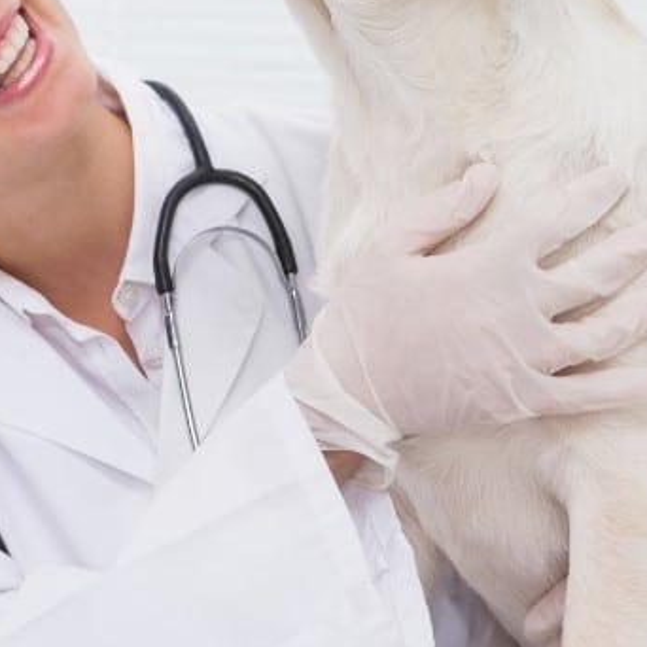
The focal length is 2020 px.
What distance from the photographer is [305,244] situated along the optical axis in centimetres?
167

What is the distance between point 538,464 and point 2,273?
507mm

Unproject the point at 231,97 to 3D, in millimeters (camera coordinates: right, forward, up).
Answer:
(-145, 3202, 359)

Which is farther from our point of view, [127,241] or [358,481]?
[127,241]

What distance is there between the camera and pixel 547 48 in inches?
53.3

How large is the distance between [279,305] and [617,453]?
15.4 inches

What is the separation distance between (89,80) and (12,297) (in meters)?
0.18

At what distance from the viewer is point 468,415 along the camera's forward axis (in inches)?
52.2

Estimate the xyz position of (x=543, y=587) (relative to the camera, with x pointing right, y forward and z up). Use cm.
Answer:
(15, 141, -18)

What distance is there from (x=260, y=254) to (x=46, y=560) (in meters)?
0.30

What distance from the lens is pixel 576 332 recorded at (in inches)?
50.6

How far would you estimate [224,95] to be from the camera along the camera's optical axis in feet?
10.5

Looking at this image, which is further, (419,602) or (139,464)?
(139,464)

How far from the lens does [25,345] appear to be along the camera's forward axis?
1570 millimetres

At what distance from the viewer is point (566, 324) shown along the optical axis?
4.24ft

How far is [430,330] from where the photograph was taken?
1301 mm

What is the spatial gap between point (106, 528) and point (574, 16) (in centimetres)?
53

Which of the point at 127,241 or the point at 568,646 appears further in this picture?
the point at 127,241

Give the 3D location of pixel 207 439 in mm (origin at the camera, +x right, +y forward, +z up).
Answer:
(-76, 1326, -76)

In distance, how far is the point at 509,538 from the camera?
1.37 metres

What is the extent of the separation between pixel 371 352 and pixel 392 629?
7.7 inches
